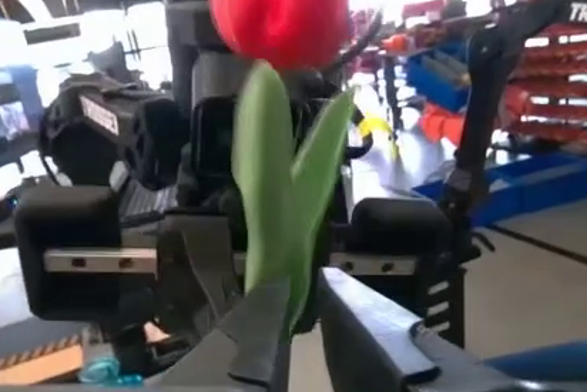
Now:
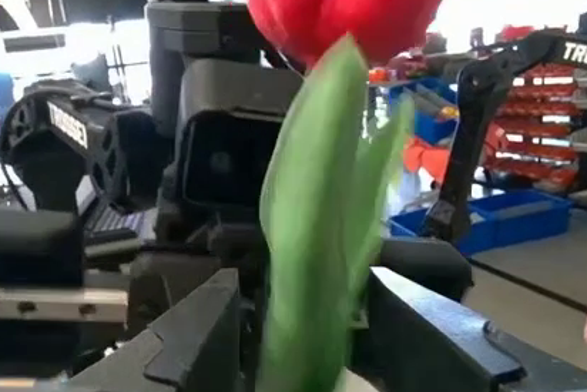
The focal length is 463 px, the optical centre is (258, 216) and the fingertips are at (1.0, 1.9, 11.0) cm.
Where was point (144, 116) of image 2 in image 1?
[168, 102]
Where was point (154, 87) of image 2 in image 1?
[174, 78]
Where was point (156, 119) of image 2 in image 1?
[177, 105]
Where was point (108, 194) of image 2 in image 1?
[139, 173]
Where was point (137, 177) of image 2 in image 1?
[164, 156]
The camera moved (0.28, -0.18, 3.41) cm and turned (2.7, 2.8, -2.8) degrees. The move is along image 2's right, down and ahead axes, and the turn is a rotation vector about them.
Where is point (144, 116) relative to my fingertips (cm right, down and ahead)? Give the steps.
Match in image 1: (168, 102)
Lens distortion: small
With the camera's turn undone = (168, 102) rotated by (-2.7, -2.8, 2.8) degrees = (151, 119)
Parallax in x = 151 - 144 = 7 px, too small to triangulate
Depth ≈ 25.5 cm
Right of the camera = (x - centre x) · depth / focal length = (144 - 258) · 25.5 / 463 = -6.3 cm
Down from the camera = (y - centre y) · depth / focal length = (116 - 216) · 25.5 / 463 = -5.5 cm
From the fingertips = (right, down, depth) - fingertips = (-6.3, -5.5, 25.5) - (1.0, 1.9, 11.0) = (-7.3, -7.4, 14.5) cm
Is that point where the fingertips would close? no
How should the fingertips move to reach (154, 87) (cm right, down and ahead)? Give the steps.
Match in image 1: (174, 78)
Lens distortion: small
With the camera's turn undone = (174, 78) rotated by (-2.7, -2.8, 2.8) degrees = (158, 96)
Parallax in y = 96 - 87 = 9 px, too small to triangulate
Depth ≈ 22.6 cm
Right of the camera = (x - centre x) · depth / focal length = (154 - 258) · 22.6 / 463 = -5.1 cm
Down from the camera = (y - centre y) · depth / focal length = (87 - 216) · 22.6 / 463 = -6.3 cm
From the fingertips = (right, down, depth) - fingertips = (-5.1, -6.3, 22.6) - (1.0, 1.9, 11.0) = (-6.1, -8.2, 11.6) cm
Is that point where the fingertips would close? no
